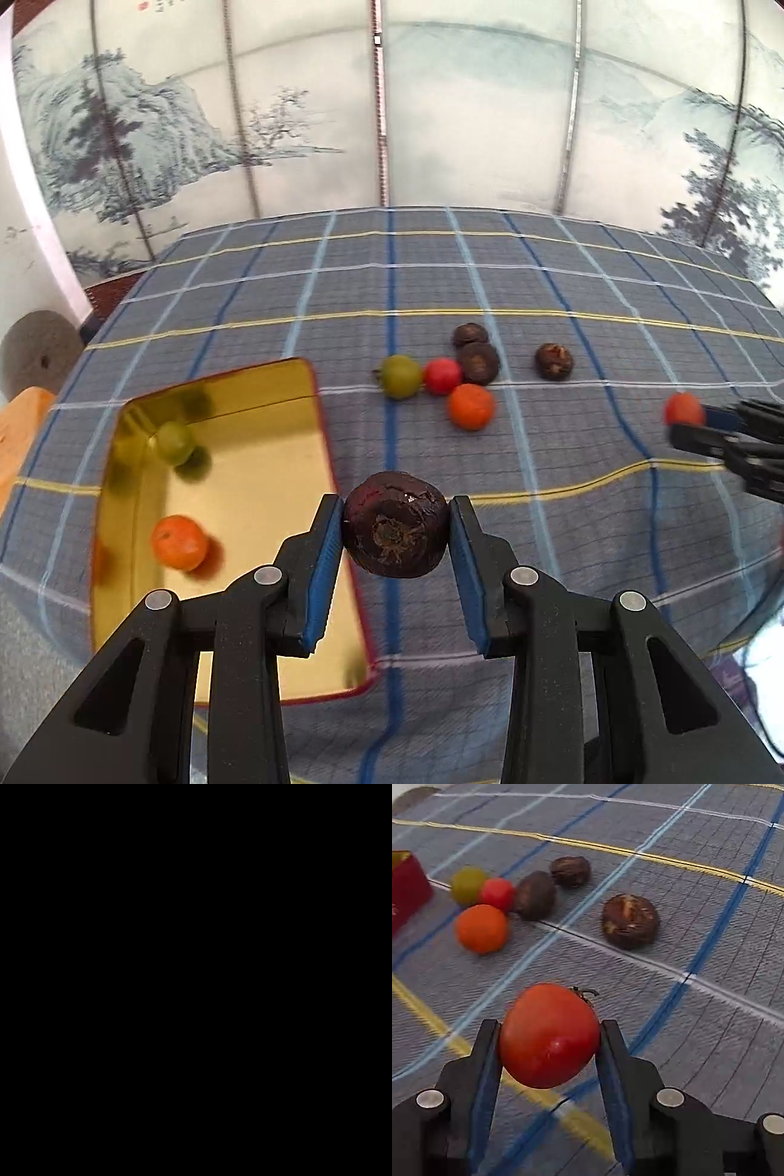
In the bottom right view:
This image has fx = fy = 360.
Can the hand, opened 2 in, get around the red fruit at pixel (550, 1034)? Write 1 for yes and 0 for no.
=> 1
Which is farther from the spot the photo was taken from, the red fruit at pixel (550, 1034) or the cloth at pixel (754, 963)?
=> The cloth
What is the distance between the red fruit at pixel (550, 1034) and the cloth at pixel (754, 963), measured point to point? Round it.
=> 16 cm
